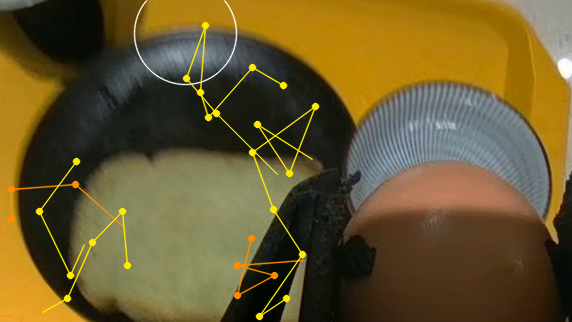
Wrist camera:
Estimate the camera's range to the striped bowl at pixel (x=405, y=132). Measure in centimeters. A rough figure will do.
The depth is 40 centimeters.
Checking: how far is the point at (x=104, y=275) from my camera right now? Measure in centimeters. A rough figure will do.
I'd say 40 centimeters.
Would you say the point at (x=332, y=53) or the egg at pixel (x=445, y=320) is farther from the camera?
The point at (x=332, y=53) is deeper.
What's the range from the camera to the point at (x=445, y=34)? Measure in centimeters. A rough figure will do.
It's 49 centimeters away.
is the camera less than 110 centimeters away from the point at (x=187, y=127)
yes
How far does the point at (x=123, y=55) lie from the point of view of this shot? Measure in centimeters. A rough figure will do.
Estimated at 46 centimeters.
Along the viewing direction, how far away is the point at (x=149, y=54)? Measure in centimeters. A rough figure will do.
Close to 46 centimeters.
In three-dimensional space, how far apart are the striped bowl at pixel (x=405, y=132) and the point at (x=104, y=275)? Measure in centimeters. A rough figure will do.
Around 19 centimeters.
